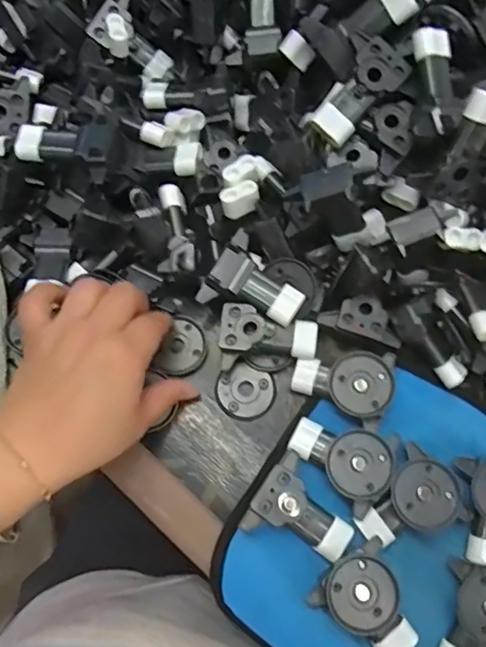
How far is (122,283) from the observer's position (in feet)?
1.10

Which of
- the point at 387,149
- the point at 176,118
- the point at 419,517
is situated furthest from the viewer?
the point at 176,118

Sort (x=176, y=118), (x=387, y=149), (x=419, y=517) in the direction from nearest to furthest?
(x=419, y=517) < (x=387, y=149) < (x=176, y=118)

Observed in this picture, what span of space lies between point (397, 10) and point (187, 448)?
1.018ft

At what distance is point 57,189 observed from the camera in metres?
0.40

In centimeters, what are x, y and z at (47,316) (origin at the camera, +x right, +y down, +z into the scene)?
(-11.5, -0.4, 31.6)

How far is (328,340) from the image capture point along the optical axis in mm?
388

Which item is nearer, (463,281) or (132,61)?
(463,281)

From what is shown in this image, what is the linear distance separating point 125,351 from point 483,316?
23.1 cm

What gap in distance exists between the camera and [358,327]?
0.36 meters

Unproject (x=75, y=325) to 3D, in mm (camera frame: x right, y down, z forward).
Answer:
(-96, 2, 309)

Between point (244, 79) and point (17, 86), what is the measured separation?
0.17m

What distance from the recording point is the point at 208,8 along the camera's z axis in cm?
39.1

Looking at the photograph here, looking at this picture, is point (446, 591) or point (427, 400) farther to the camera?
point (427, 400)

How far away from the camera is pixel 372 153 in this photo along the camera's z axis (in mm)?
355

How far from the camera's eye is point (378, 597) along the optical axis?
1.003ft

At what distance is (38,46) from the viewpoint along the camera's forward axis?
43.3cm

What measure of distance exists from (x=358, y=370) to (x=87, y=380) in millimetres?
171

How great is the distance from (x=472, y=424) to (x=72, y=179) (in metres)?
0.33

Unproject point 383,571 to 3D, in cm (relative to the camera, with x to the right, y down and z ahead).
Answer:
(8.3, 14.7, 30.9)

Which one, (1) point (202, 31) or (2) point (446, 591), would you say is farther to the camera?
(1) point (202, 31)

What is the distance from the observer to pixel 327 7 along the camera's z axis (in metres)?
0.36

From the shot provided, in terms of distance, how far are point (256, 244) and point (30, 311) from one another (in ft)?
0.51
